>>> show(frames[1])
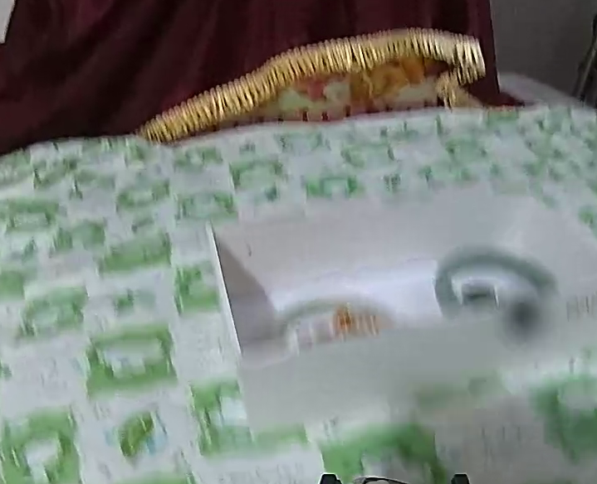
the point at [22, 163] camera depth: 42.3 cm
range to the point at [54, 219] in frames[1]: 37.5 cm
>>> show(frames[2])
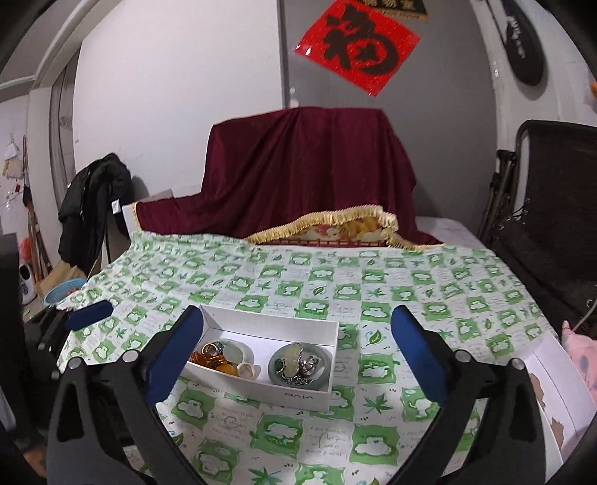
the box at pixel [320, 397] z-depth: 16.8 cm
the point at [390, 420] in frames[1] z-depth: 19.6 cm
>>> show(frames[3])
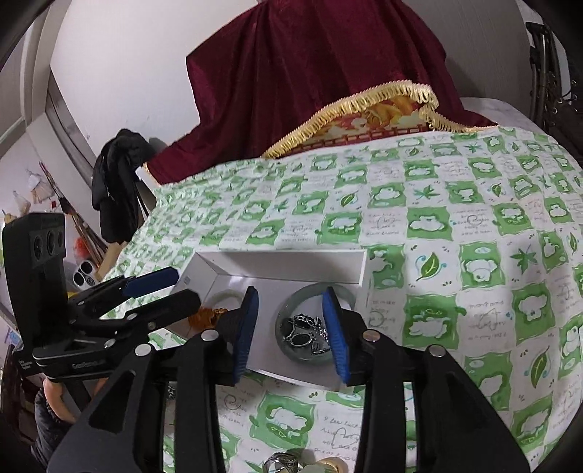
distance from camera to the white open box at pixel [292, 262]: 18.6 cm
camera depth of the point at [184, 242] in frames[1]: 32.5 cm
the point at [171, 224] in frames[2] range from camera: 53.9 cm
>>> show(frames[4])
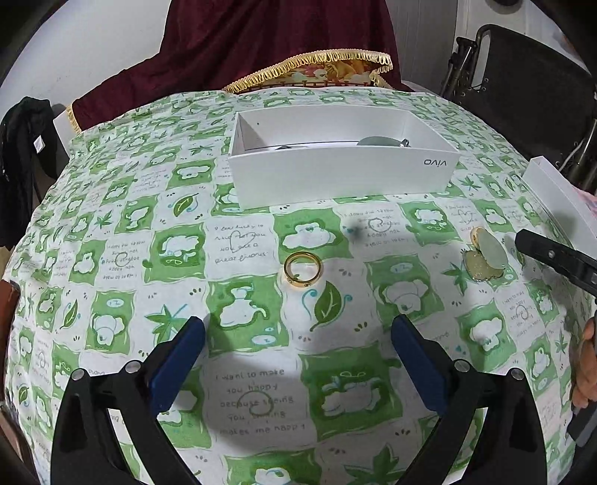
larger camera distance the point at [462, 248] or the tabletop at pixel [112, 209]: The tabletop at pixel [112, 209]
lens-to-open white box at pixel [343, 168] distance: 14.9 cm
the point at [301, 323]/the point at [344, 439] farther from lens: The point at [301, 323]
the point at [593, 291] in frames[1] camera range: 20.4 cm
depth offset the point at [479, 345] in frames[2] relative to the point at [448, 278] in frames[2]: -14.8 cm
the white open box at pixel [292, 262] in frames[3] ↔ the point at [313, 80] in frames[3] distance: 29.3 cm
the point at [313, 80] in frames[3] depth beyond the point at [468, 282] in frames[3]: 16.1 cm
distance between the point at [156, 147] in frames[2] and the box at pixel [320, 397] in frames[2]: 108.8 cm
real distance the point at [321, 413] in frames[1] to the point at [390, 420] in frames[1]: 2.9 cm
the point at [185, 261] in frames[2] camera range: 48.2 cm
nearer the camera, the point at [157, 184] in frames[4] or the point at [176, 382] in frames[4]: The point at [176, 382] in frames[4]
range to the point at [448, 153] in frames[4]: 14.6 cm
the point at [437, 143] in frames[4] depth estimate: 16.9 cm
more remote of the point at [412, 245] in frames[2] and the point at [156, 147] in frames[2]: The point at [156, 147] in frames[2]
